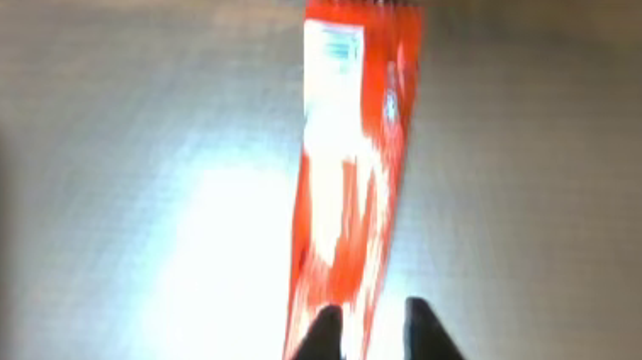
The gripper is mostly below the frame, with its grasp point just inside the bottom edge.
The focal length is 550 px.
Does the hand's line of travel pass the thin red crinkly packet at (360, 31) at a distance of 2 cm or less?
no

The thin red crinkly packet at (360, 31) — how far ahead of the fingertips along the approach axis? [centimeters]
7.4

